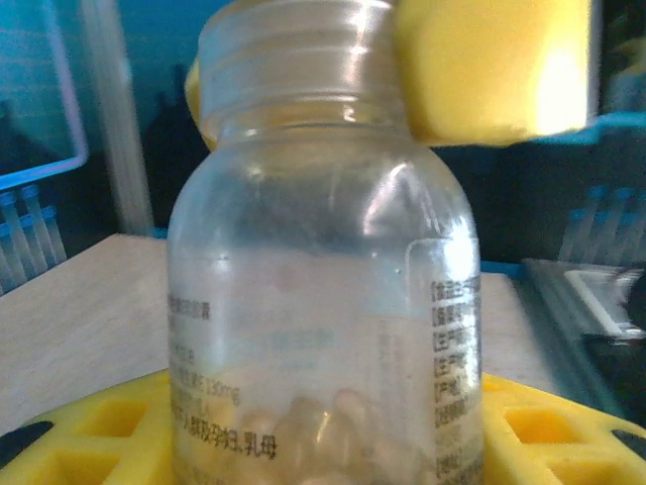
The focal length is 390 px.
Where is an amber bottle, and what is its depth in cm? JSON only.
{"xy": [323, 303], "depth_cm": 5.3}
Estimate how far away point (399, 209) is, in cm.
5.7
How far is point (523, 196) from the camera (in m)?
0.62
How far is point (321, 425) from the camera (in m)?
0.05
